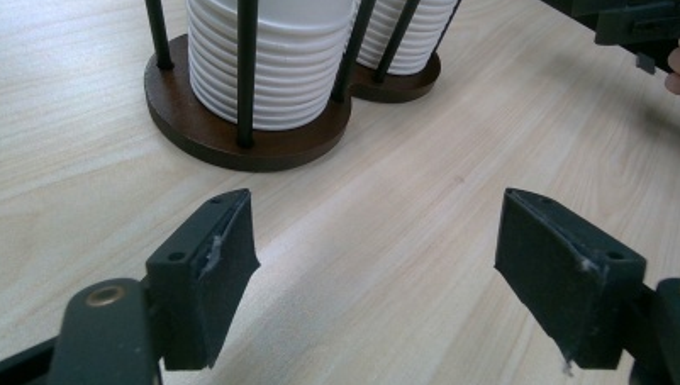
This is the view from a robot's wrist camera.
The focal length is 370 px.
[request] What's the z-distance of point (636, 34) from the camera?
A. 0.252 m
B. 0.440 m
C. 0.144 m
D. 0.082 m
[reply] A
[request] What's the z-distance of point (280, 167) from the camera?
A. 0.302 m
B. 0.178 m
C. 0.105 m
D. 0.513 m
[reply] B
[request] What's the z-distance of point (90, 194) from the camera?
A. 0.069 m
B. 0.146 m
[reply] B
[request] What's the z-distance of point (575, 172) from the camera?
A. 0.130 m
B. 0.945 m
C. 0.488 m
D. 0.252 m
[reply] D
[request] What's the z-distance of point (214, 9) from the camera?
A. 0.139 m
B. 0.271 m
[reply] A
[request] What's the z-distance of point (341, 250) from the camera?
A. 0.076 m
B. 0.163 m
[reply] B
